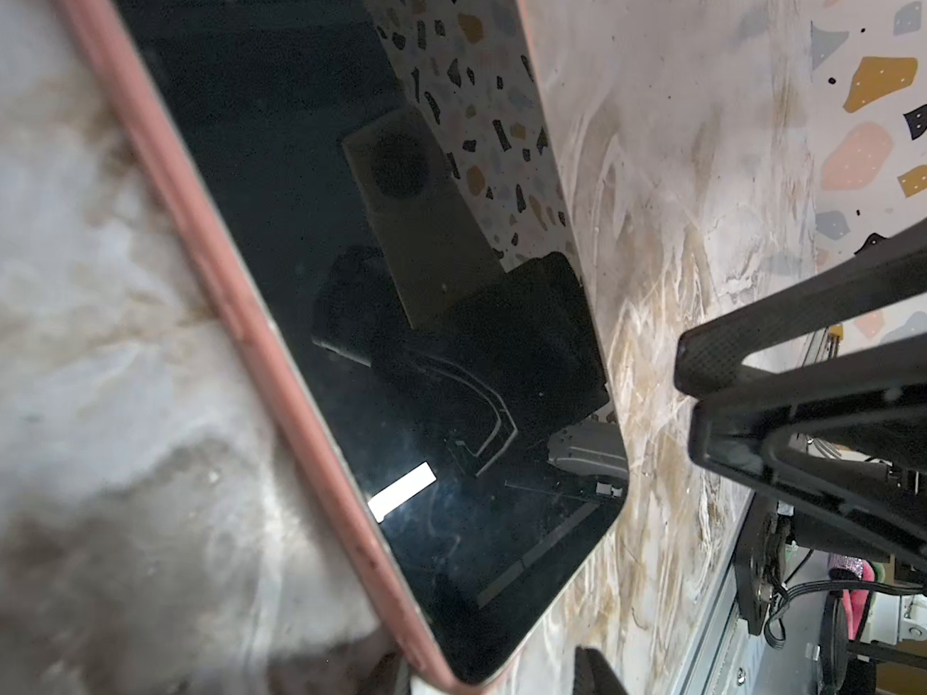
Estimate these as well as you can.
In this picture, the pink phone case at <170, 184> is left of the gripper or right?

left

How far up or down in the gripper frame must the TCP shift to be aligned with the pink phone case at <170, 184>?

0.084 m up

